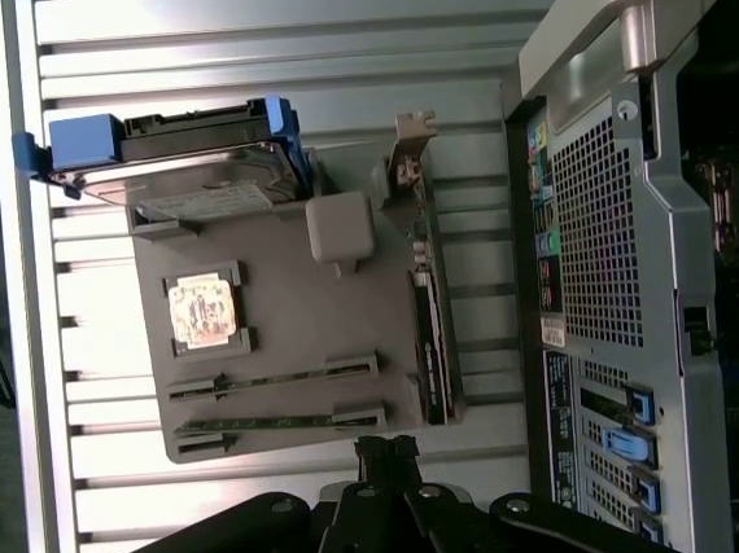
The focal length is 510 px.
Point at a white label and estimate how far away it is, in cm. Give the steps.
Pixel: (240, 197)
Endpoints: (156, 211), (263, 193)
Apparent span = sqrt((263 - 156)**2 + (211 - 193)**2) = 109 px
Actual span ~ 6.3 cm
Depth = focal length * actual span / apparent span = 510 * 6.3 / 109 = 29.5 cm
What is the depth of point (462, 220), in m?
0.373
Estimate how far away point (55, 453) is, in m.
0.371
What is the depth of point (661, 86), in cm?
21.8
